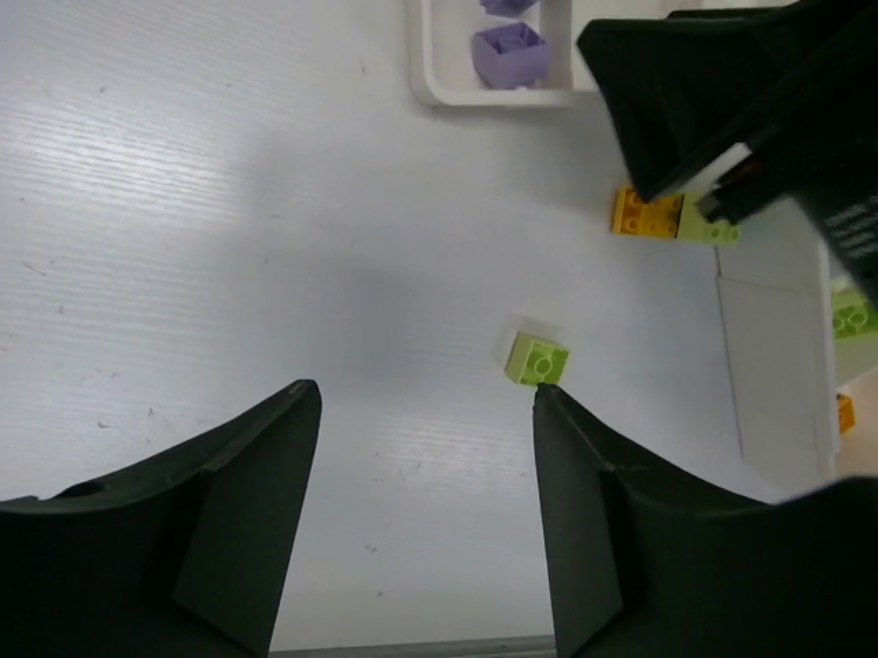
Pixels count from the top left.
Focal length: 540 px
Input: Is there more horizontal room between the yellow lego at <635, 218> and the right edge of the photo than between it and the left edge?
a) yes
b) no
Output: b)
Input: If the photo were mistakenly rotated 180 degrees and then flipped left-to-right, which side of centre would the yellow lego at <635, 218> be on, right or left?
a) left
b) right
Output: b)
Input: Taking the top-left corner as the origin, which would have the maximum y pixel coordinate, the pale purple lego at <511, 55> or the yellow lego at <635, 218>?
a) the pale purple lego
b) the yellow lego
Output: b)
